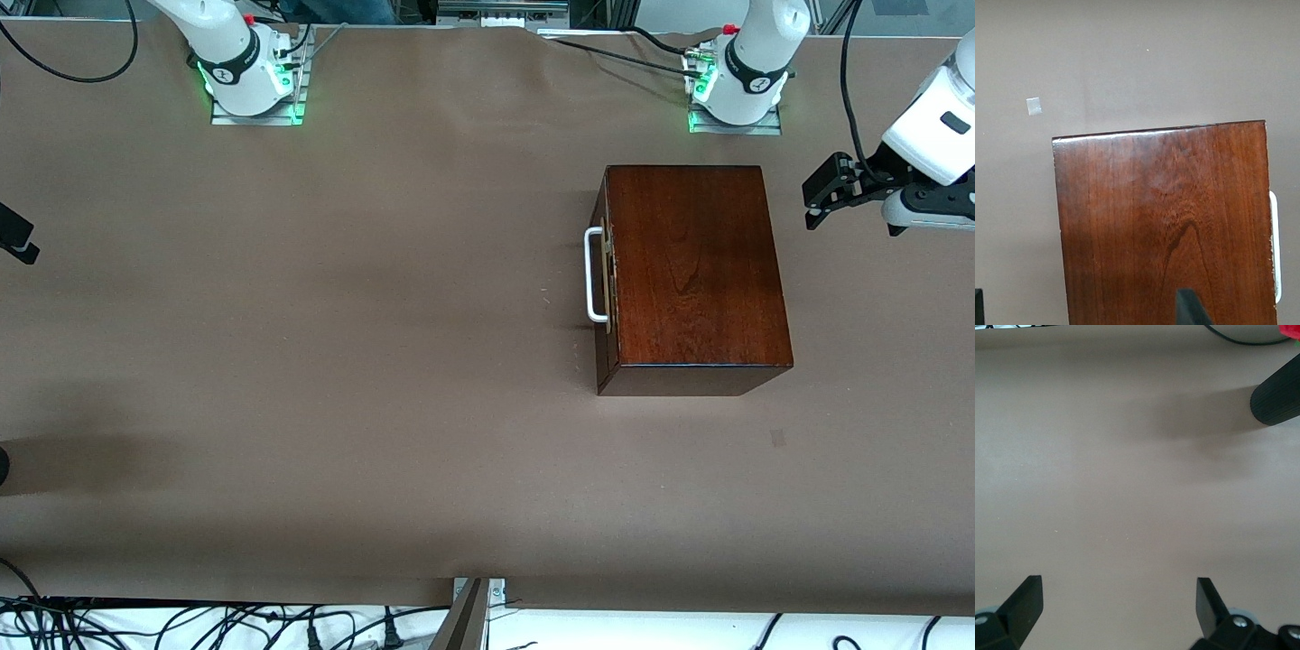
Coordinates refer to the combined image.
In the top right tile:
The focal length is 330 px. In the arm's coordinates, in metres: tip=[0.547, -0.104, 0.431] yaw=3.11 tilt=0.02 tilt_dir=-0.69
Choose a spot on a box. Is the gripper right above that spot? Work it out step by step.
Box: pixel (1165, 240)
Going straight down, the gripper lands at: (1095, 214)
Gap right in the picture ≈ 0.084 m
Gap up in the picture ≈ -0.034 m
Picture right, in the arm's axes = (cos(yaw), sin(yaw)) = (cos(3.11), sin(3.11)) = (-1.000, 0.032)
Picture up, in the arm's axes = (-sin(yaw), cos(yaw)) = (-0.032, -1.000)
Move = gap right × picture right + gap up × picture up = 0.084 × (-1.000, 0.032) + (-0.034) × (-0.032, -1.000) = (-0.083, 0.037) m
Target = tip + move = (0.547, -0.104) + (-0.083, 0.037) = (0.464, -0.067) m
Distance to move = √((-0.083)² + 0.037²) = 0.091 m
Lined up (within 0.02 m)? 0.091 ≥ 0.02, so no
